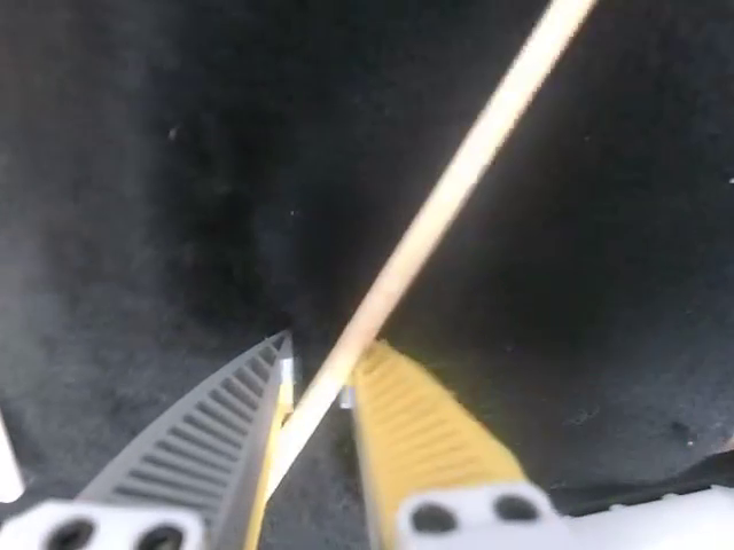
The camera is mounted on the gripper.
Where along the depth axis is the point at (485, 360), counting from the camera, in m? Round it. 0.13 m
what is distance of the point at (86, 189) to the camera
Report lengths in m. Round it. 0.12 m
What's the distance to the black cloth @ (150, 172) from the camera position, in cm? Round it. 11 cm
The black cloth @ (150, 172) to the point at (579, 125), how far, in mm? 92 mm
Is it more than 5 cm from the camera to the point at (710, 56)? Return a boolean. True
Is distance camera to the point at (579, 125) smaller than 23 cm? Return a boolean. True
